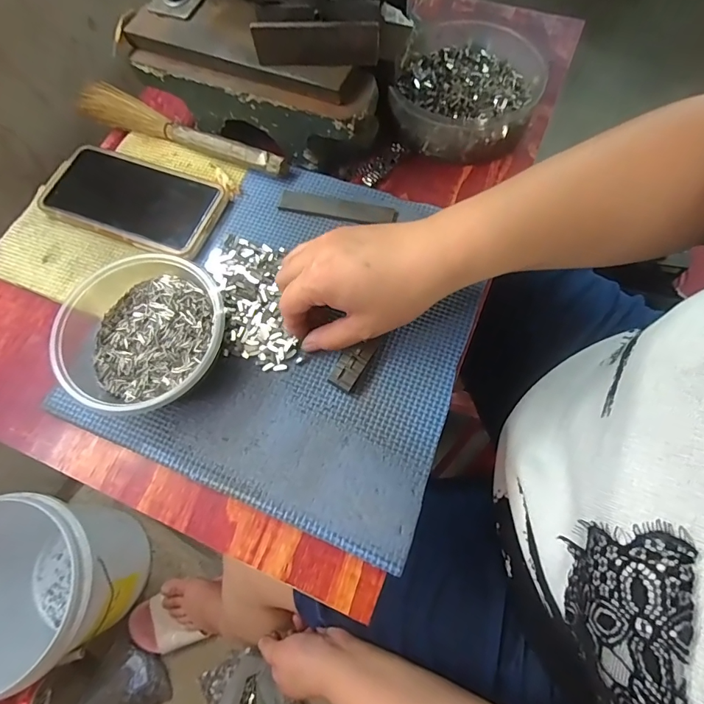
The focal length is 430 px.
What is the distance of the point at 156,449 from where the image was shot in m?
0.303

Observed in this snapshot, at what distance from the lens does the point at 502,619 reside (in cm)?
36.9

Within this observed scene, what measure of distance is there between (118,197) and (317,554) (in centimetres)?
33.5

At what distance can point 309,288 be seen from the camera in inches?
10.33

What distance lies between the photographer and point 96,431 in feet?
1.018

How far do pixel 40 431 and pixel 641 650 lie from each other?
1.263ft

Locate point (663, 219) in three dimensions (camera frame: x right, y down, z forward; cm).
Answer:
(19.7, -8.4, 27.1)

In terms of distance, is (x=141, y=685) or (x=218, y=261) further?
(x=141, y=685)

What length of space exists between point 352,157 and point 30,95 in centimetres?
38.7

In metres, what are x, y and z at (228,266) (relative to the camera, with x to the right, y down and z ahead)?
(-0.100, -0.069, 0.347)

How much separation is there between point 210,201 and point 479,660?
451 mm

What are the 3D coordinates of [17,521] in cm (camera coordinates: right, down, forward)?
(-69.6, 35.3, 89.1)

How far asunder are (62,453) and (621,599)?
354 millimetres

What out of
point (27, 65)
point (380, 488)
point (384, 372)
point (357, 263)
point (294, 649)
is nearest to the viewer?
point (357, 263)

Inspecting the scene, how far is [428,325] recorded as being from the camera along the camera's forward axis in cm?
32.8

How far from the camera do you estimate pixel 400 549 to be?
0.273 m

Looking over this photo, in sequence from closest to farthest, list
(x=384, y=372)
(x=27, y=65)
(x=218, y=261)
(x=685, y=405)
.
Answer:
(x=685, y=405), (x=384, y=372), (x=218, y=261), (x=27, y=65)

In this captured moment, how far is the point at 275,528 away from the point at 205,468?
6.4 cm

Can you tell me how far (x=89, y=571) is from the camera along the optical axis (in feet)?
2.185

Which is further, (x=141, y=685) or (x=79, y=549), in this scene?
(x=141, y=685)

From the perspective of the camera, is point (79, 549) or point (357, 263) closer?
point (357, 263)

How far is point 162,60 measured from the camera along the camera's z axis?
13.96 inches

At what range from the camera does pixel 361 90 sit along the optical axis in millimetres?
327
